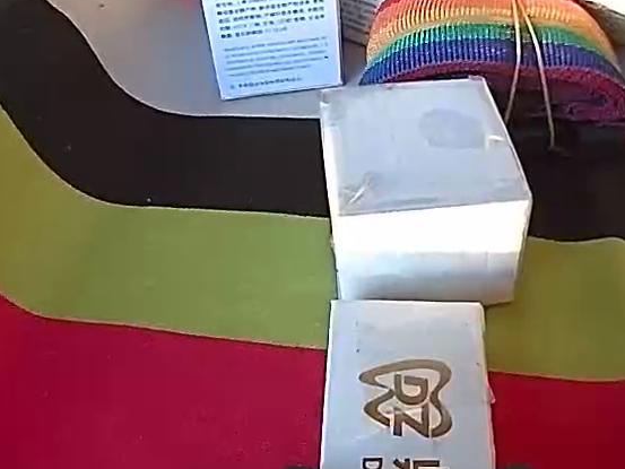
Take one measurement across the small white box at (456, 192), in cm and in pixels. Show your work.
Actual span ≈ 3.9 cm
Endpoints: (328, 200), (528, 188)
Apparent span = √((528 - 328)² + (200 - 188)²) = 200 px
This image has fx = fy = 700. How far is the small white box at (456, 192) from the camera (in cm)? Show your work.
Depth = focal length × actual span / apparent span = 700 × 3.9 / 200 = 13.7 cm
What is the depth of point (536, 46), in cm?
17.3
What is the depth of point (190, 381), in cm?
14.7
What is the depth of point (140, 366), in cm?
14.9
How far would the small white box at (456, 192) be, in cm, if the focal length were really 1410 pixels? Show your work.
Depth = focal length × actual span / apparent span = 1410 × 3.9 / 200 = 27.5 cm
